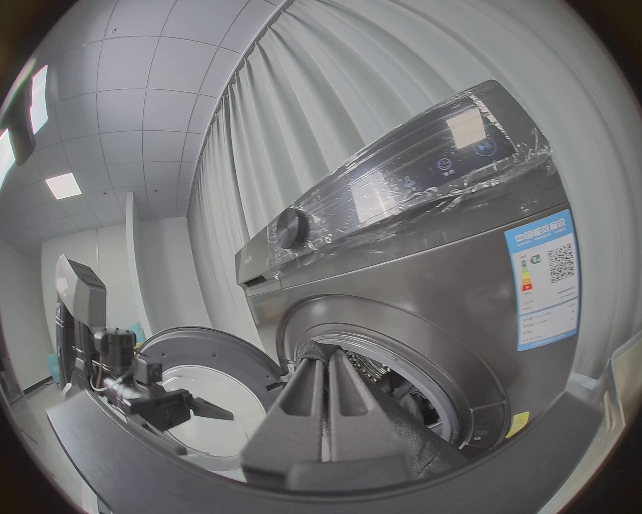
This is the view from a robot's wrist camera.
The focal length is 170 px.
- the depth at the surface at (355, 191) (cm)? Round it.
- 18 centimetres or so.
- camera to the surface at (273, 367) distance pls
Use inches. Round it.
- Around 14 inches.
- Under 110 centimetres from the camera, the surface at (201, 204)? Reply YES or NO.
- NO
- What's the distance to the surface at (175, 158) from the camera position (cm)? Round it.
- 183 centimetres from the camera.
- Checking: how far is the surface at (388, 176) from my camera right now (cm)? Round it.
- Its depth is about 15 centimetres.
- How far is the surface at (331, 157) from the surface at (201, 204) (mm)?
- I get 2246 millimetres.
